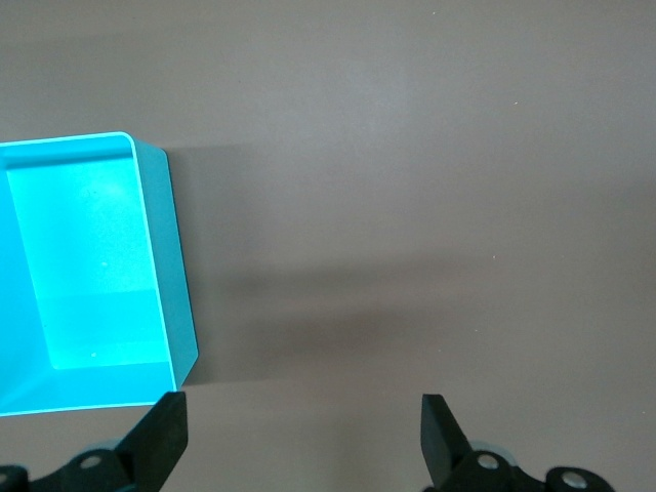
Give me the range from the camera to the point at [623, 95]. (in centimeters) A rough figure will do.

50

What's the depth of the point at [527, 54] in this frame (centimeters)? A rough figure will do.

49

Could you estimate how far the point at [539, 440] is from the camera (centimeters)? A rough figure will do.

59

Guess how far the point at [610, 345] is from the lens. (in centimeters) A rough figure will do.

56

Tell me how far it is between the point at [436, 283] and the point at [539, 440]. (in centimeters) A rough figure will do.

29

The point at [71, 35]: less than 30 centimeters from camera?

no

